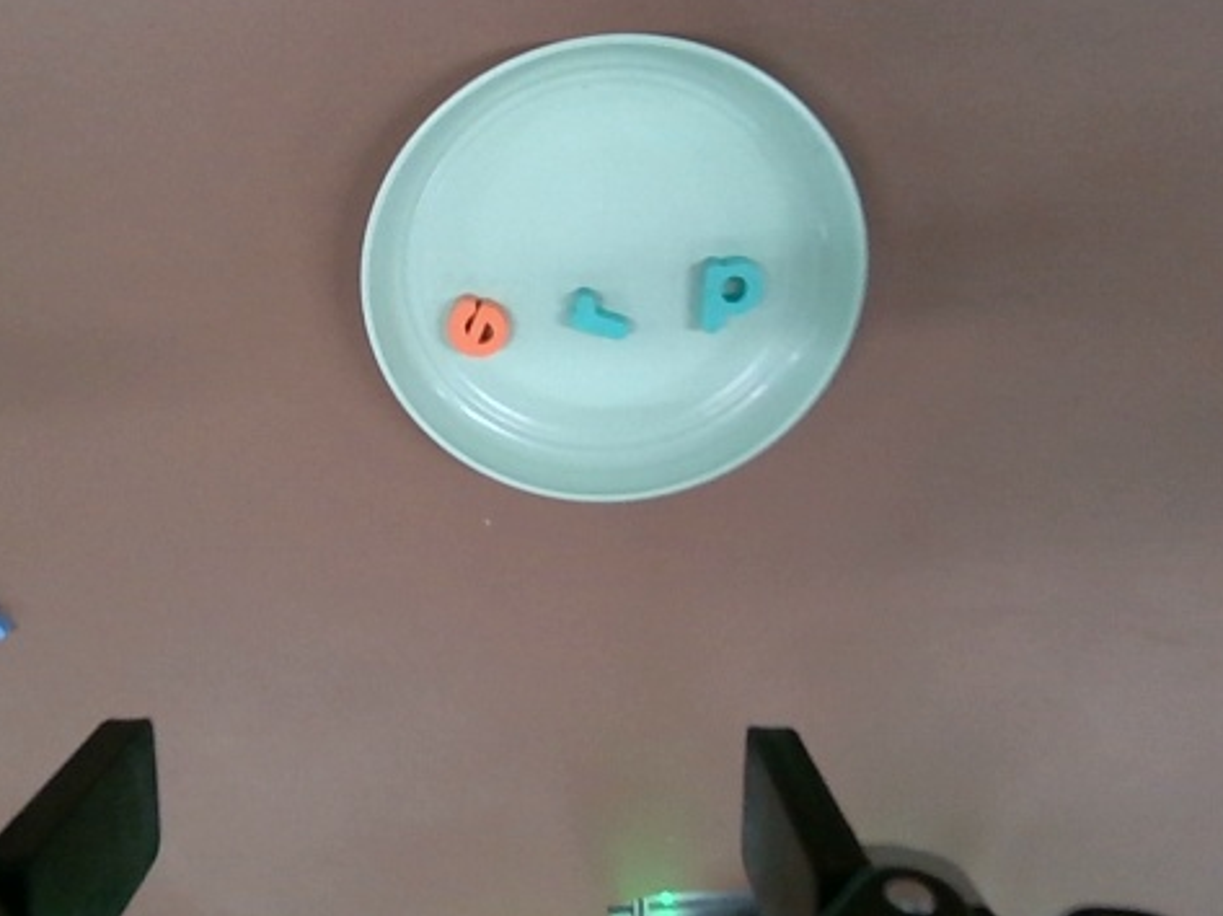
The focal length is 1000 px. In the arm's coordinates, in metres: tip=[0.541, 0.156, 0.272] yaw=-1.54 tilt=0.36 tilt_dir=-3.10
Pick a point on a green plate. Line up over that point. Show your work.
Green plate: pixel (595, 172)
Going straight down, the gripper lands at: (486, 226)
Gap right in the image ≈ 0.044 m
Gap up in the image ≈ 0.022 m
Image right, in the arm's axes = (cos(yaw), sin(yaw)) = (cos(-1.54), sin(-1.54)) = (0.031, -1.000)
Image up, in the arm's axes = (-sin(yaw), cos(yaw)) = (1.000, 0.031)
Move = gap right × image right + gap up × image up = 0.044 × (0.031, -1.000) + 0.022 × (1.000, 0.031) = (0.023, -0.043) m
Goal = tip + move = (0.541, 0.156) + (0.023, -0.043) = (0.564, 0.113) m
Distance to move = √(0.023² + (-0.043)²) = 0.049 m
Lined up before moving (within 0.02 m)? 0.049 ≥ 0.02, so no
